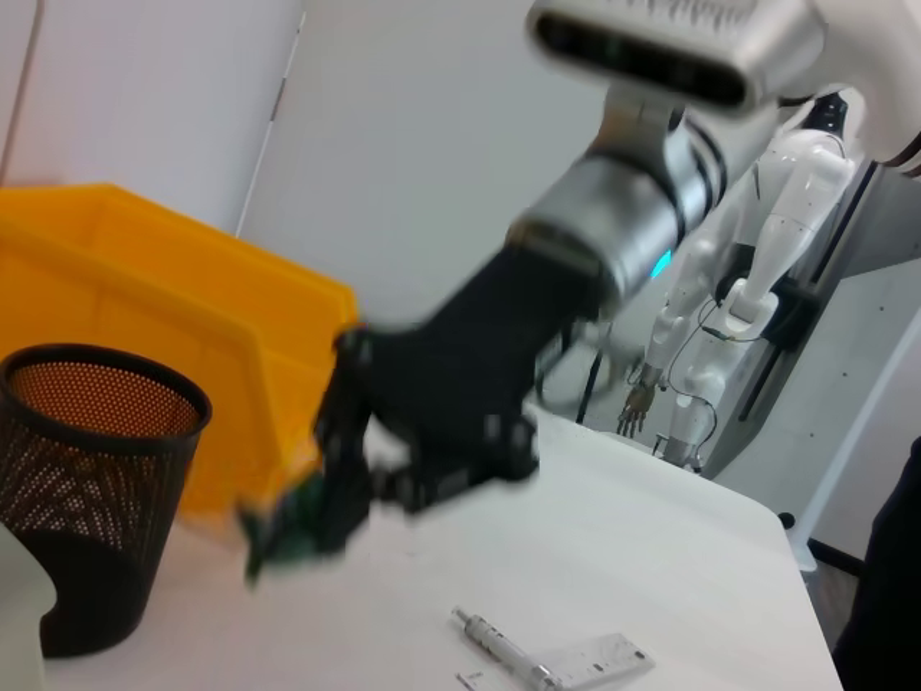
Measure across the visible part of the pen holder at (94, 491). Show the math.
Physical span ≈ 12.8 cm
Edge pixels: (105, 347), (105, 648)
Span in pixels = 648 - 347 = 301 px
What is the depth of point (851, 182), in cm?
197.8
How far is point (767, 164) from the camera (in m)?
2.028
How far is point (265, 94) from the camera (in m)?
0.865
